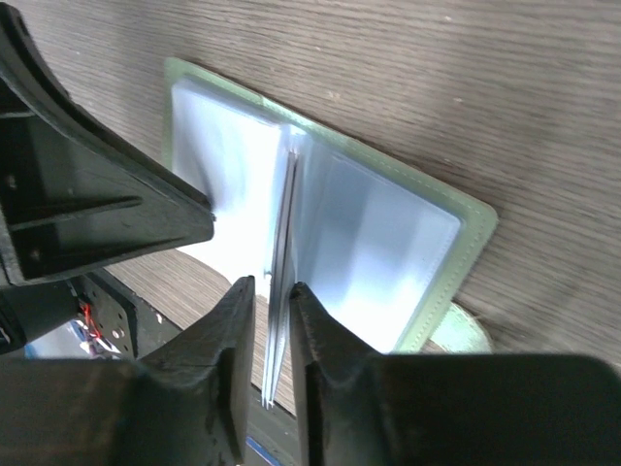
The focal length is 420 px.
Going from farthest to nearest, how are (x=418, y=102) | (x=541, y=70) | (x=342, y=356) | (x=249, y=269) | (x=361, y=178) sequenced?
(x=249, y=269) > (x=361, y=178) > (x=418, y=102) > (x=541, y=70) > (x=342, y=356)

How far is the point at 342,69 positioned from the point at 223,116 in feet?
0.194

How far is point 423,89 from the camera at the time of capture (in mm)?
137

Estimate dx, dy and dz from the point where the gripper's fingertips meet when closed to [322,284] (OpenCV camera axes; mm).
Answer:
(19, 4, 42)

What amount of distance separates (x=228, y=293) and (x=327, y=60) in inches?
3.55

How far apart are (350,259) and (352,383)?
0.133 meters

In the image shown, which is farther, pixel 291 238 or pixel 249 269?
pixel 249 269

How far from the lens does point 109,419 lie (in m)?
0.033

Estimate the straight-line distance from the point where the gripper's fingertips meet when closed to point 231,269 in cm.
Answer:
8.1

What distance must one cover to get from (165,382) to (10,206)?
14.1cm

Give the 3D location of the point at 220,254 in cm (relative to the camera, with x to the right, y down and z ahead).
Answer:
(-4.9, 1.2, 22.5)

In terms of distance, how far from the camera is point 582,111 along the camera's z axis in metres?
0.116

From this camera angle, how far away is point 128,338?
0.355 metres

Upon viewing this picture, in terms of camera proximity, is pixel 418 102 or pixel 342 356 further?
pixel 418 102

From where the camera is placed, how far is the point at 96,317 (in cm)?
38.2

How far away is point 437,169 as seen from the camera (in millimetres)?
145

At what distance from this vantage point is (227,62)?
0.180 m

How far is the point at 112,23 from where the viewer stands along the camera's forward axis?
21.5 cm

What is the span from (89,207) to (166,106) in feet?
0.266

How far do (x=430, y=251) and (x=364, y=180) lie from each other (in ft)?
0.118

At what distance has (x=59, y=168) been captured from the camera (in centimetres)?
15.2

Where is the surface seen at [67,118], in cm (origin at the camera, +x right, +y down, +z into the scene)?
(-8.8, -4.1, 14.5)

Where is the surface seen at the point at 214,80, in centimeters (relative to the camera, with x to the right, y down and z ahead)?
(-4.3, -6.9, 18.7)

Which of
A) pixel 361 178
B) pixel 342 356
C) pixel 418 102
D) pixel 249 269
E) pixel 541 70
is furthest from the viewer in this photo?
pixel 249 269

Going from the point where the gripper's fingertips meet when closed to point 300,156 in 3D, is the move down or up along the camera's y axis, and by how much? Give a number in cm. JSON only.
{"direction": "up", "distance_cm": 5.1}

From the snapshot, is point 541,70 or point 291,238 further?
point 291,238

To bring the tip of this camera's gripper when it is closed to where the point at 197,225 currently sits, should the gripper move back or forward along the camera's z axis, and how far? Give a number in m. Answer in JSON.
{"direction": "forward", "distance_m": 0.035}
